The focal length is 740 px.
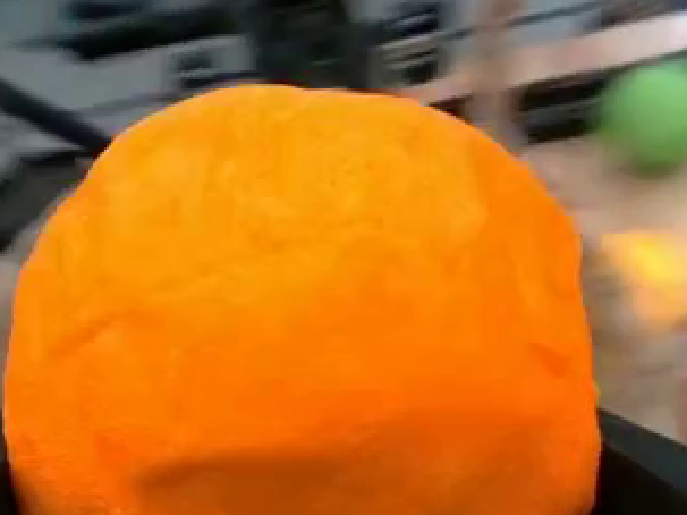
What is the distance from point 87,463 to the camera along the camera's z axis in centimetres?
7.0

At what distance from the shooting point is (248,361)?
6.9cm

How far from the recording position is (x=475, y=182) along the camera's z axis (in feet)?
0.267

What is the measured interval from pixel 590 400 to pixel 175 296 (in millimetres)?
47

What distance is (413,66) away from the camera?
515 millimetres

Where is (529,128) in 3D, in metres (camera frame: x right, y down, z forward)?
(0.158, -0.112, 0.671)

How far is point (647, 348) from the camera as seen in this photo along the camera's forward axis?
0.252 m

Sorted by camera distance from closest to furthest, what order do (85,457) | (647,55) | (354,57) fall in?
1. (85,457)
2. (354,57)
3. (647,55)

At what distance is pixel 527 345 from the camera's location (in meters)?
0.077

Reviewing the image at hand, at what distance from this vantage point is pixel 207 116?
0.082 metres

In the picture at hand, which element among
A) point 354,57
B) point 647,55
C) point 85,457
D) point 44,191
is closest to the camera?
point 85,457

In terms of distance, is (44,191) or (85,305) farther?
(44,191)

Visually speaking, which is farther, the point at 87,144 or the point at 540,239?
the point at 87,144

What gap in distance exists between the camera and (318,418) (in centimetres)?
6.9

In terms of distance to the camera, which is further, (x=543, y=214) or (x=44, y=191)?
(x=44, y=191)

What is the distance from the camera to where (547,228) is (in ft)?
0.288

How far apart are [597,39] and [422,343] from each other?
78.6 cm

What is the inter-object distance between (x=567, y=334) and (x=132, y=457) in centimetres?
4.7

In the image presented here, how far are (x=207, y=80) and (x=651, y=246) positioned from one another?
281 millimetres

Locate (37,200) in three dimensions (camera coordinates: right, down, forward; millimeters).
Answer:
(-259, -48, 591)

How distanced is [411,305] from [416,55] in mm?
460

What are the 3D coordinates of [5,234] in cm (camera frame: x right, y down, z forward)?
(-27.4, -1.9, 56.1)

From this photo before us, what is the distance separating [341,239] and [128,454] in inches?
1.16
